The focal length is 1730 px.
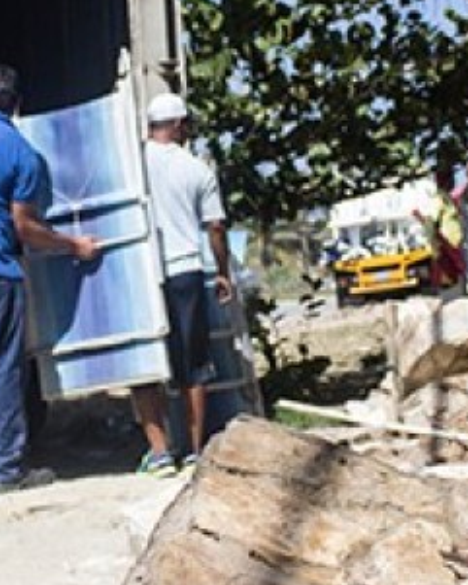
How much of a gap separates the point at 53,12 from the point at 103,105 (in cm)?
145

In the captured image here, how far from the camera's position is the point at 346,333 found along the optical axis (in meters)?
17.9

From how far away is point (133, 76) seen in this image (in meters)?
8.76

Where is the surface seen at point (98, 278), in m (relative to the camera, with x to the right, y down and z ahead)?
(-0.65, -0.07, 8.30)

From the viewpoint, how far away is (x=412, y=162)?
34.8 feet

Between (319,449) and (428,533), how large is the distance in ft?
1.28

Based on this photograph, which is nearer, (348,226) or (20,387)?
(20,387)

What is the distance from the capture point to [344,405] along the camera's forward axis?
375 inches

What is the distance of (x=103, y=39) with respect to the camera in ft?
30.1

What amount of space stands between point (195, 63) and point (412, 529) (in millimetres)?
6829

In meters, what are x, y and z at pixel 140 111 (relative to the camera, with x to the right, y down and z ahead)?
(-0.47, -0.91, 8.72)

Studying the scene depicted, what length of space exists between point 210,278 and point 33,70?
6.74ft

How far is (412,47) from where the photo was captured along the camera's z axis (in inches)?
407

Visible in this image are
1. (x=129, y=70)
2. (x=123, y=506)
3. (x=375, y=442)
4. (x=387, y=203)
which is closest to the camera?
(x=375, y=442)

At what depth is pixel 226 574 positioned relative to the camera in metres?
3.48

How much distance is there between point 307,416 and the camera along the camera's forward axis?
897 centimetres

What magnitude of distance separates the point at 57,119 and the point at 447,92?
2.98 m

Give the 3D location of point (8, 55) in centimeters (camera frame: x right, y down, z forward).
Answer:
(-132, -139, 1006)

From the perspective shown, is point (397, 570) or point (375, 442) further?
point (375, 442)

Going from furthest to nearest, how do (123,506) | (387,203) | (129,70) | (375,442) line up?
(387,203)
(129,70)
(123,506)
(375,442)

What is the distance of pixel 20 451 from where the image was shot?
7904 mm

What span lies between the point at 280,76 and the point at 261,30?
30 centimetres
